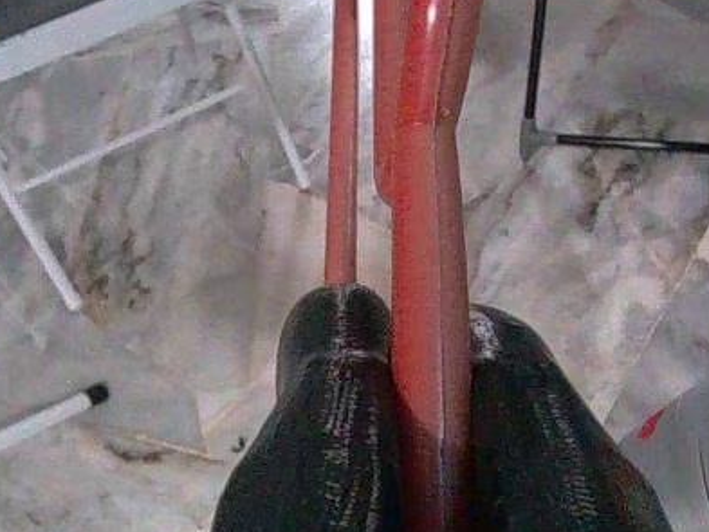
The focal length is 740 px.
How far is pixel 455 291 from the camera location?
77 millimetres

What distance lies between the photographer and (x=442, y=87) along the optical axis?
0.278 feet

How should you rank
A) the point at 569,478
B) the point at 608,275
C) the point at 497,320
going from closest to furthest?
the point at 569,478, the point at 497,320, the point at 608,275

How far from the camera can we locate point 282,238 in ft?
3.793

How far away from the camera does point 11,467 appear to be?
0.935 metres

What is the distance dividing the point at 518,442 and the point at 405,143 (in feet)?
0.122

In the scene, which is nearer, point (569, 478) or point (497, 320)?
point (569, 478)

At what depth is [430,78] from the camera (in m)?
0.084

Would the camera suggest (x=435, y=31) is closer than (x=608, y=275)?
Yes

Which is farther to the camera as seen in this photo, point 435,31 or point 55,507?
point 55,507

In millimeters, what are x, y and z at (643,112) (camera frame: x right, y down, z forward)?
(504, -267, 1280)

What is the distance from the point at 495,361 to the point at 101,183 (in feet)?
4.261

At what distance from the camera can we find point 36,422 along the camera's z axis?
0.905m

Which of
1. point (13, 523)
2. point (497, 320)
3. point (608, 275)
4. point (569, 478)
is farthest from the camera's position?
point (608, 275)

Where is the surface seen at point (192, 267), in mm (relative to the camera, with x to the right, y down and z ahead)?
(-251, 4, 1132)

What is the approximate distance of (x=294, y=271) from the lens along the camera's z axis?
1.111 metres

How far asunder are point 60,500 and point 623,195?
0.929 meters

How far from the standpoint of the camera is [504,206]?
3.842 ft

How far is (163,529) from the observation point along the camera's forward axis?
2.839 feet

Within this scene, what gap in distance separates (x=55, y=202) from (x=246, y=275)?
0.398m

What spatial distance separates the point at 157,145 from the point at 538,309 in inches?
29.35

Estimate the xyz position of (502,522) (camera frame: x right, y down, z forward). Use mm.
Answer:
(12, 22, 61)
